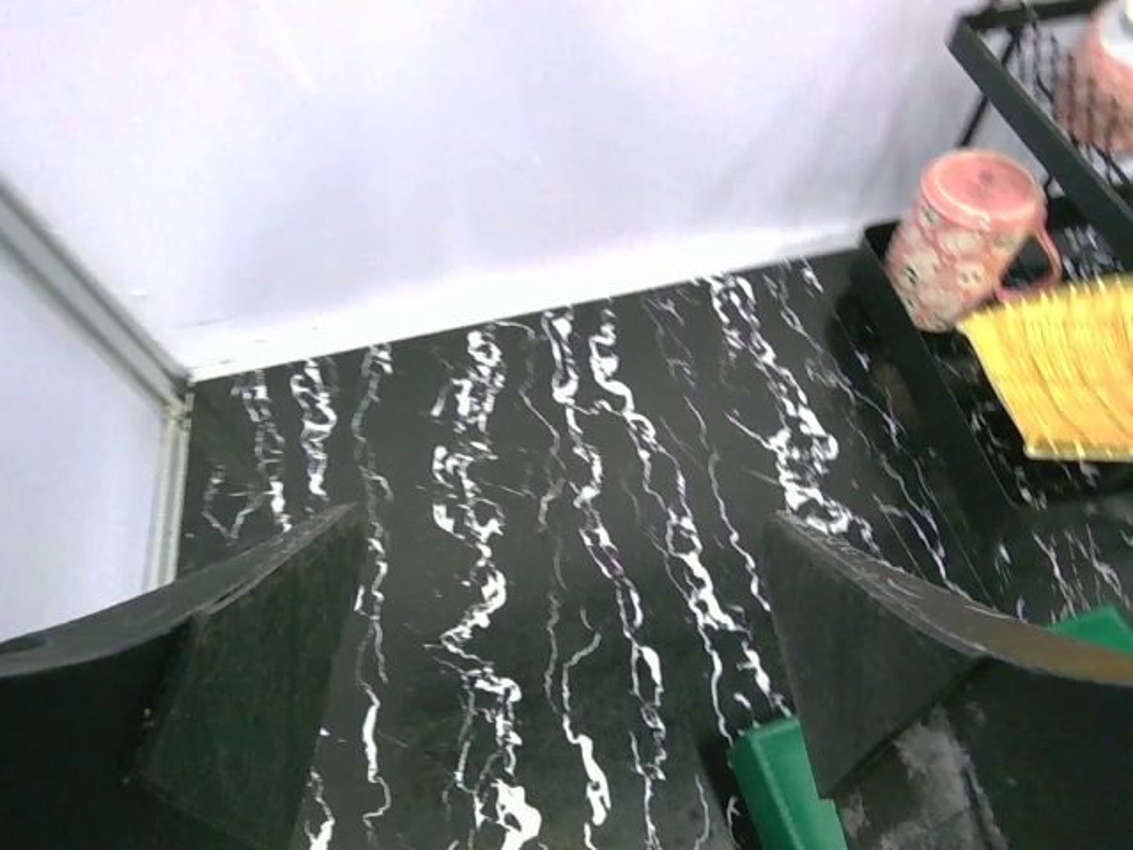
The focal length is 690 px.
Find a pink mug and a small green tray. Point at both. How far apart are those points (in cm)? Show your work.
Pink mug: at (978, 211), depth ≈ 49.3 cm
Small green tray: at (769, 760), depth ≈ 39.6 cm
Gap across the image ≈ 39.2 cm
Depth gap = 49.3 - 39.6 = 9.7 cm
Total distance = √(gap across the image² + depth gap²) = √(39.2² + 9.7²) = 40.4 cm
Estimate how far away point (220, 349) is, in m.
0.640
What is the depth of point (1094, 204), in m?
0.353
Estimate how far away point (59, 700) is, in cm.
6.1
